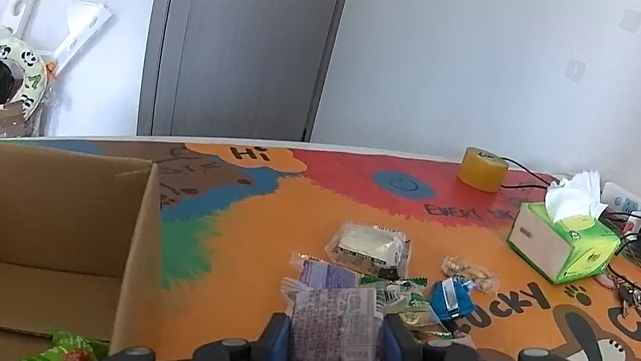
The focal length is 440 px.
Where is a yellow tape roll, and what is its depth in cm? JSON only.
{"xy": [482, 168], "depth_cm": 68.6}
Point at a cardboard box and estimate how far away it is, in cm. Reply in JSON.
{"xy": [571, 249], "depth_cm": 44.6}
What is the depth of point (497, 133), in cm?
115.6
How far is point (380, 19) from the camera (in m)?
1.653
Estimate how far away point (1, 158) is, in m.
0.229
